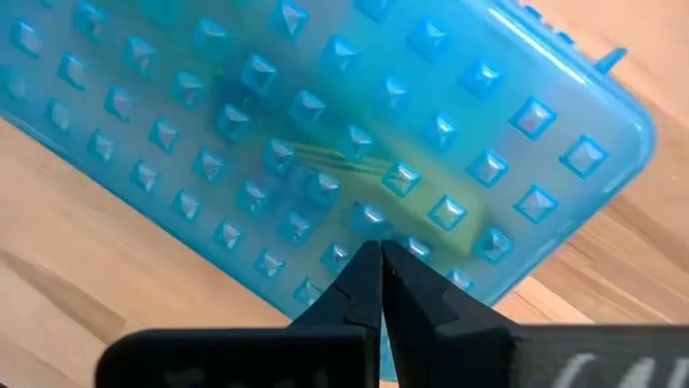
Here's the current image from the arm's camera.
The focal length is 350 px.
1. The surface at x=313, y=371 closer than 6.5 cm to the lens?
Yes.
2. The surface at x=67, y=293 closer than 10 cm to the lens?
No.
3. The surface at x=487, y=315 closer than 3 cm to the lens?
No.
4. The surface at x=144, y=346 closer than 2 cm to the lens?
No.
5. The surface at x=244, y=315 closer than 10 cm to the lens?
No.
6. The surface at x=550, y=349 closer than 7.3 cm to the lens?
Yes.
